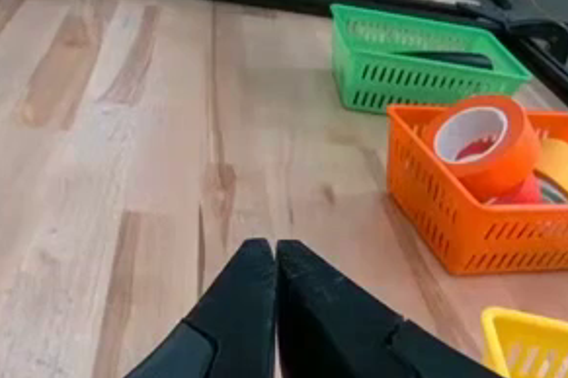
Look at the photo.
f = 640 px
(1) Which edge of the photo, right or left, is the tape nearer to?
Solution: right
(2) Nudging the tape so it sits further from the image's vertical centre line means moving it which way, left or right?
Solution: right
